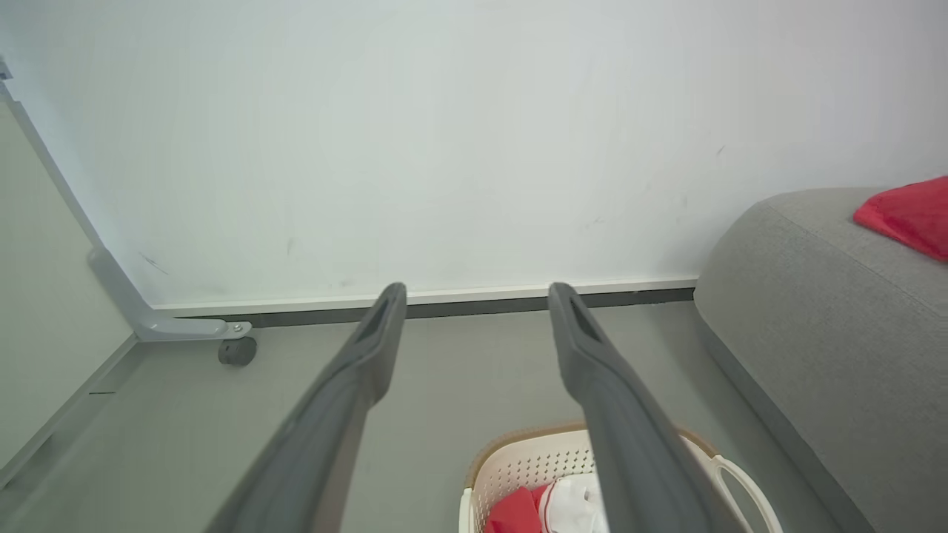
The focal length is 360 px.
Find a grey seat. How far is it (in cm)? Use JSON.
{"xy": [820, 298], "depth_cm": 43.1}
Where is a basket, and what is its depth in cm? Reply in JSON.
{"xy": [535, 456], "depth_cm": 43.9}
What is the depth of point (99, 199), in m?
0.570
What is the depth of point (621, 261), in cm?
74.4
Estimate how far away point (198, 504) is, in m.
0.480
